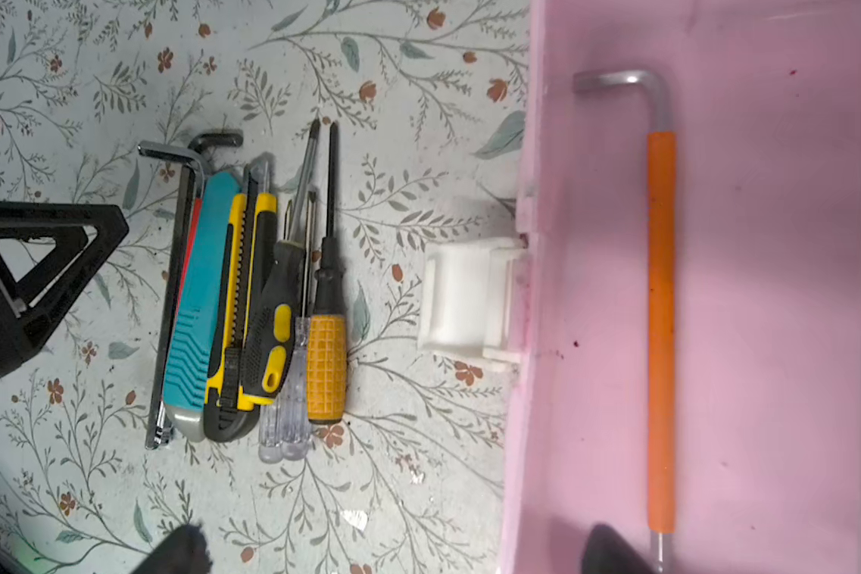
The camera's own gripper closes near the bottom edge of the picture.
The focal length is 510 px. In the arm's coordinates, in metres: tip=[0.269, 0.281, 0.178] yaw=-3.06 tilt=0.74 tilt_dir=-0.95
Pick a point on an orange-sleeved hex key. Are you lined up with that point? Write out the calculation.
Orange-sleeved hex key: at (661, 333)
Going straight down, the gripper lands at: (503, 454)
Offset right in the picture ≈ 0.056 m
Offset up in the picture ≈ 0.040 m
Picture right, in the arm's axes = (cos(yaw), sin(yaw)) = (cos(-3.06), sin(-3.06)) = (-0.997, -0.082)
Picture up, in the arm's axes = (-sin(yaw), cos(yaw)) = (0.082, -0.997)
Move = offset right · picture right + offset up · picture up = 0.056 · (-0.997, -0.082) + 0.040 · (0.082, -0.997) = (-0.053, -0.044) m
New position = tip + move = (0.269, 0.281) + (-0.053, -0.044) = (0.216, 0.237) m
Length of the move = √((-0.053)² + (-0.044)²) = 0.069 m
Lined up (within 0.02 m)? 0.069 ≥ 0.02, so no
